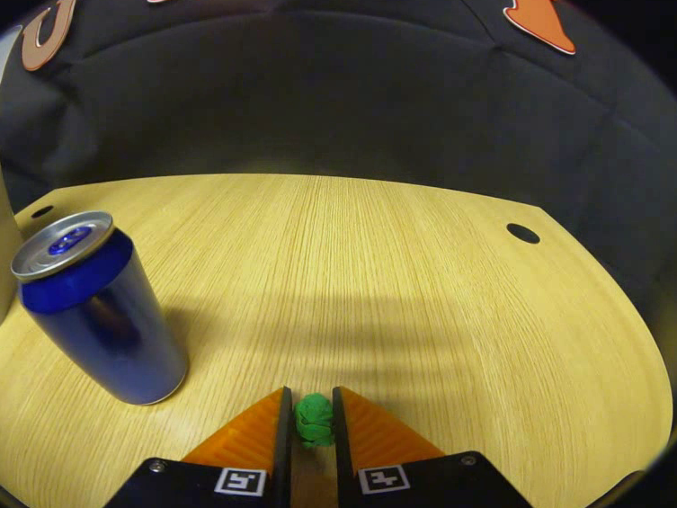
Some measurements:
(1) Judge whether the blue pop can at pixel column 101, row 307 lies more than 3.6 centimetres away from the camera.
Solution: yes
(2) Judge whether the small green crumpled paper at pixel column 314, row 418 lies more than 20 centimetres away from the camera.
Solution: no
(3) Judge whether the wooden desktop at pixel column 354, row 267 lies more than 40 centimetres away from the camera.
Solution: no
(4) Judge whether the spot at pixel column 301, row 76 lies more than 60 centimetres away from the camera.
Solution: no
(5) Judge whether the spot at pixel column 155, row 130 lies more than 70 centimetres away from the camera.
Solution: no
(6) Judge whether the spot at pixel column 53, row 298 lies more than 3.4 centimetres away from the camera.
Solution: yes
